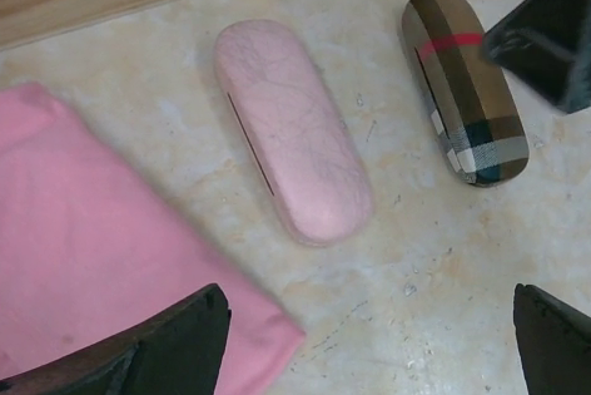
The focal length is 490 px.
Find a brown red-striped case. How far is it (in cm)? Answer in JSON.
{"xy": [466, 90], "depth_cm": 35.0}
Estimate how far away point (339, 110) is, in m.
0.362
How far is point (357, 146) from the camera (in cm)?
35.9
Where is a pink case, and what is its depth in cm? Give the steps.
Pixel: (268, 77)
Edges: (245, 22), (342, 238)
Size in the image = sqrt((342 - 245)^2 + (238 - 22)^2) = 237 px
Actual size: about 15.6 cm
Distance = focal length * actual size / size in the image = 490 * 15.6 / 237 = 32.3 cm
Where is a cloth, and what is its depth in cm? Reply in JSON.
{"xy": [77, 253], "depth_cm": 27.0}
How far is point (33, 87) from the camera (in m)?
0.286
